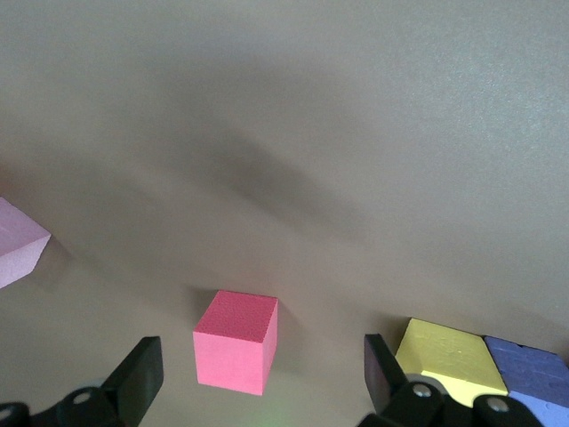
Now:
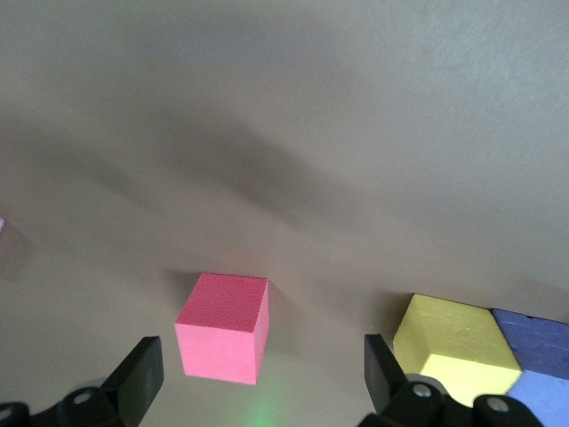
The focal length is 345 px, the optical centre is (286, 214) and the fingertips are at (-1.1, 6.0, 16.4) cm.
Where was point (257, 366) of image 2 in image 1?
[264, 379]
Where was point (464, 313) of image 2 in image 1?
[457, 338]
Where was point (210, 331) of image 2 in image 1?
[223, 340]
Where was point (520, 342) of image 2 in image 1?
[509, 366]
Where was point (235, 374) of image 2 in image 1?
[243, 385]
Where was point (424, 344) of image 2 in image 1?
[417, 362]
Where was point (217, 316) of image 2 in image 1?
[231, 327]
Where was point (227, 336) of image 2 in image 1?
[238, 346]
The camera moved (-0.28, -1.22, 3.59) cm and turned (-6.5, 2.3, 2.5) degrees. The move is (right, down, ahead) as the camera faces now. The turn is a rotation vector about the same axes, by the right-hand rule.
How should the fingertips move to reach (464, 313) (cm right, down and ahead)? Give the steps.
In image 1: (457, 338)
Lens distortion: small
Without the rotation = (457, 338) rotated by (6.5, -2.3, -2.5) degrees = (439, 287)
Disparity in y = 287 - 313 = -26 px
Pixels from centre = 287 - 214 = 73 px
Depth = (focal length * move down - pixels from centre * move ahead) / disparity = (345 * (-1.22) - 73 * 3.59) / (-26) = (-420.9 - 262.07) / (-26) = -682.97 / (-26) = 26.3 cm
Right of the camera = (x - centre x) * depth / focal length = (464 - 286) * 26.3 / 345 = 13.6 cm
Down from the camera = (y - centre y) * depth / focal length = (313 - 214) * 26.3 / 345 = 7.5 cm
From the fingertips = (right, down, depth) - fingertips = (13.6, 7.5, 26.3) - (-1.1, 6.0, 16.4) = (14.7, 1.5, 9.9) cm
Between the fingers? no
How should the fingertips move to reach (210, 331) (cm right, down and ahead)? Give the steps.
In image 1: (223, 340)
Lens distortion: small
Without the rotation = (223, 340) rotated by (6.5, -2.3, -2.5) degrees = (216, 301)
Disparity in y = 301 - 331 = -30 px
Pixels from centre = 301 - 214 = 87 px
Depth = (focal length * move down - pixels from centre * move ahead) / disparity = (345 * (-1.22) - 87 * 3.59) / (-30) = (-420.9 - 312.33) / (-30) = -733.23 / (-30) = 24.4 cm
Right of the camera = (x - centre x) * depth / focal length = (210 - 286) * 24.4 / 345 = -5.4 cm
Down from the camera = (y - centre y) * depth / focal length = (331 - 214) * 24.4 / 345 = 8.3 cm
From the fingertips = (right, down, depth) - fingertips = (-5.4, 8.3, 24.4) - (-1.1, 6.0, 16.4) = (-4.3, 2.3, 8.0) cm
Between the fingers? no
